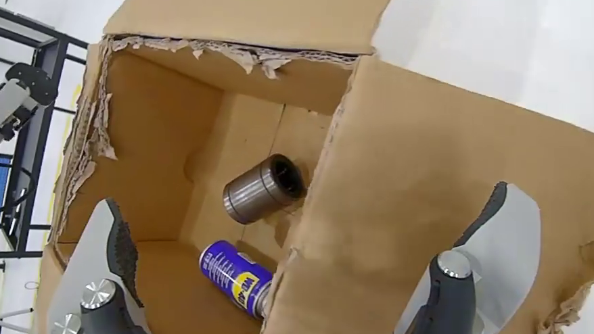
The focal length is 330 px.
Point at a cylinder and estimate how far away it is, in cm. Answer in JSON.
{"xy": [261, 188], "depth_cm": 31.5}
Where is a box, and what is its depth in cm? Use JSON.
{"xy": [158, 120], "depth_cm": 38.2}
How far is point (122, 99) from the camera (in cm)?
34.9
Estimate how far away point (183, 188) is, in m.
0.428
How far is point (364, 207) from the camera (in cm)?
13.1
